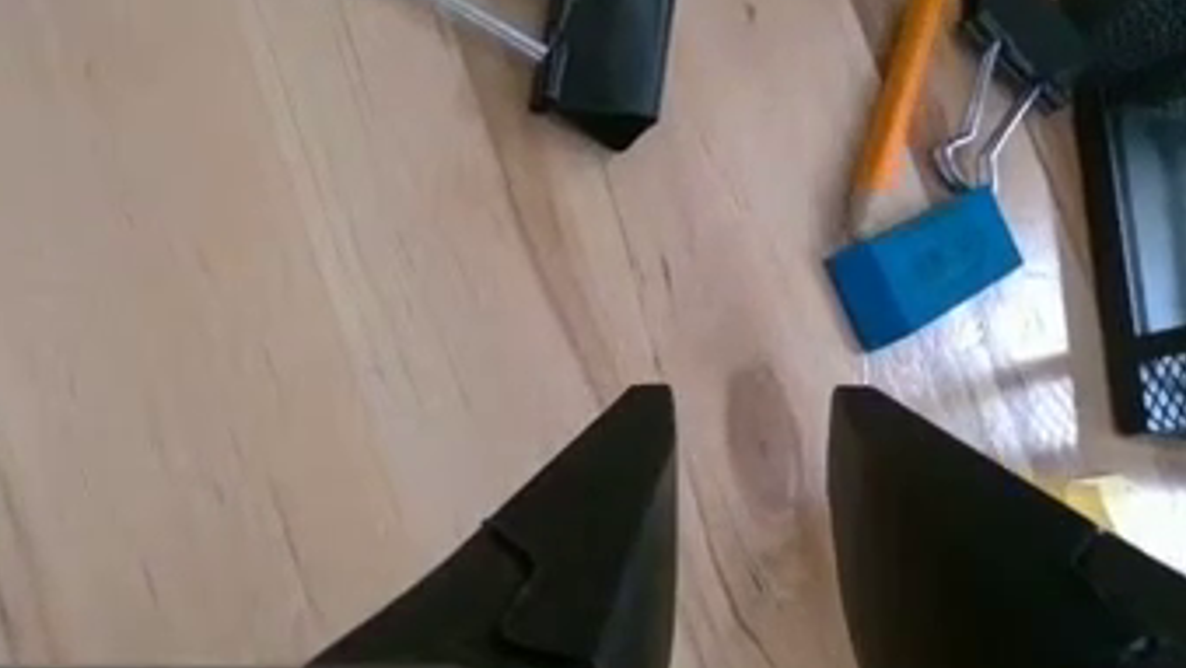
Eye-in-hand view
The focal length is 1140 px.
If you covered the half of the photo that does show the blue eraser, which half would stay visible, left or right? left
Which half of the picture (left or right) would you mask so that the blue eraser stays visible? left
